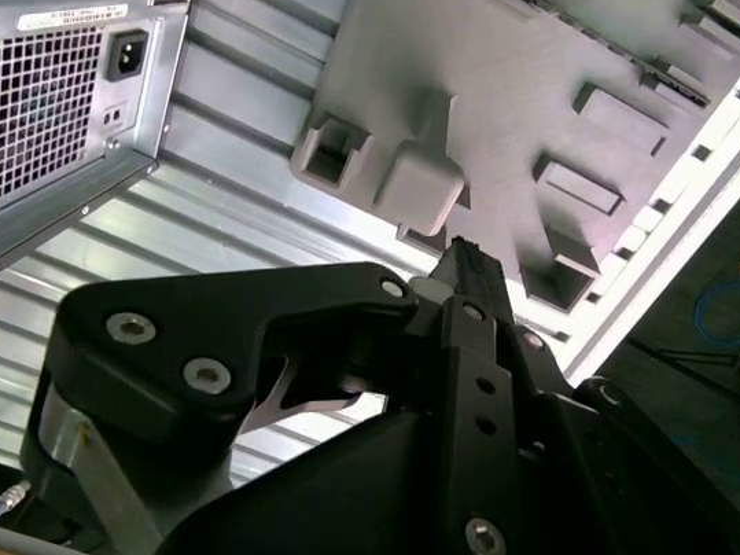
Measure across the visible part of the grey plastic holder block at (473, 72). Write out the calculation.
Physical size ~ 21.7 cm
Endpoints: (345, 15), (674, 163)
Size in pixels = sqrt((674 - 345)**2 + (163 - 15)**2) = 361 px
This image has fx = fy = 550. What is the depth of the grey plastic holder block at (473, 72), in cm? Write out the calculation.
Distance = focal length * physical size / size in pixels = 550 * 21.7 / 361 = 33.1 cm
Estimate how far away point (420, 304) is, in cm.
12.7
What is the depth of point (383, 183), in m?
0.211
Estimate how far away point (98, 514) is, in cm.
7.6
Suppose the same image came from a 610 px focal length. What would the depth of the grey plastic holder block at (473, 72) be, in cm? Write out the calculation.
Distance = focal length * physical size / size in pixels = 610 * 21.7 / 361 = 36.7 cm
